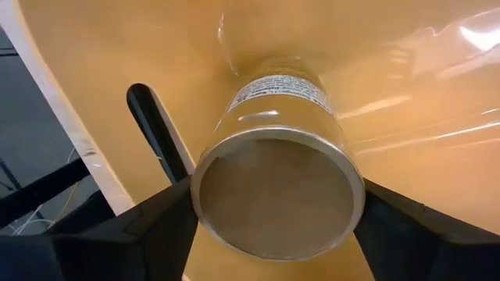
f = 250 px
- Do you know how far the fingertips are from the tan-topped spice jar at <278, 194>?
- 0.021 metres
